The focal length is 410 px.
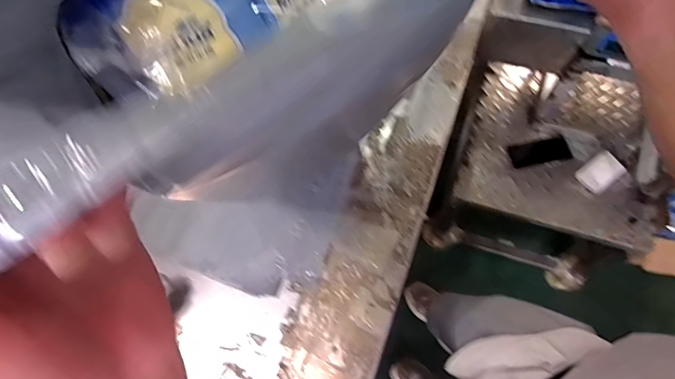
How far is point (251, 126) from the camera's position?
778mm

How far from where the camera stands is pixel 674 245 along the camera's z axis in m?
1.146

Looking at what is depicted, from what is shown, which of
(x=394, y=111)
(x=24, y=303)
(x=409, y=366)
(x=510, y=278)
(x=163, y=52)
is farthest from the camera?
(x=510, y=278)

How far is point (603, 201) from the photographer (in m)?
1.017

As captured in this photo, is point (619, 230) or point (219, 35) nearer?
point (219, 35)

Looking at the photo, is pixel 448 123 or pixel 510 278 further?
pixel 510 278

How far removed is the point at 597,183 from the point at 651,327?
545 mm

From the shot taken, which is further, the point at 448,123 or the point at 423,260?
the point at 423,260

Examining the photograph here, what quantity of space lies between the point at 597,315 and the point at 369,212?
3.266 ft

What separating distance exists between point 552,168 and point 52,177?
113.6 cm

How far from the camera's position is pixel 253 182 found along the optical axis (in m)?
0.793

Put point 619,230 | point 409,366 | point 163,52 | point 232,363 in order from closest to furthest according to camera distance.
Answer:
point 163,52
point 232,363
point 619,230
point 409,366

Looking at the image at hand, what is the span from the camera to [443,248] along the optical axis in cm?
145.7

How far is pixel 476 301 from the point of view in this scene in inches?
27.95

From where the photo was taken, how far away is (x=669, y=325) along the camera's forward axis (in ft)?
3.869

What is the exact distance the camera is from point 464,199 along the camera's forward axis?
108.4 centimetres

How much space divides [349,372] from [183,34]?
0.630 metres

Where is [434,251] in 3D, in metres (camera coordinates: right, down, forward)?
(0.353, 0.225, 1.472)

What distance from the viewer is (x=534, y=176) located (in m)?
1.061

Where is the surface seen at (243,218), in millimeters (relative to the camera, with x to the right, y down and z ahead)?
(-182, 56, 786)

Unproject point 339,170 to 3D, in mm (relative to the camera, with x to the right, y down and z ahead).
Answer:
(5, -39, 820)

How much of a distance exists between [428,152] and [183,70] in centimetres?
66.7

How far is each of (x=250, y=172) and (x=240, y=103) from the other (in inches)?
5.20
